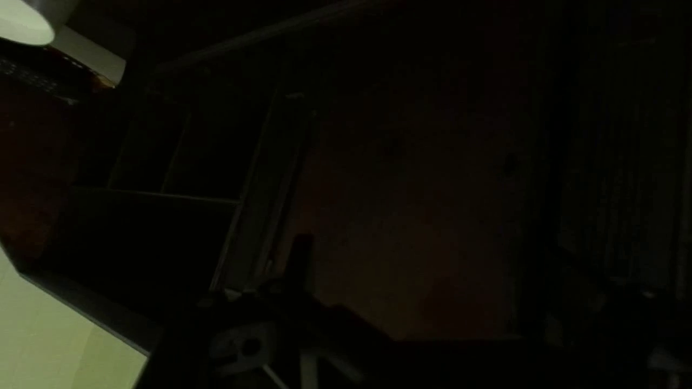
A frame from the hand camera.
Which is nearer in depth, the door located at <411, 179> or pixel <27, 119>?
the door located at <411, 179>
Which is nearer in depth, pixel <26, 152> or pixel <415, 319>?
pixel <415, 319>
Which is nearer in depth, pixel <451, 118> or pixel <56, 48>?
pixel <451, 118>
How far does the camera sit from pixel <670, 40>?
about 15.9 cm
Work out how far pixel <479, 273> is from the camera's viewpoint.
about 16.9 cm
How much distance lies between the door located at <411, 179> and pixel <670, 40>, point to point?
about 11.9 cm
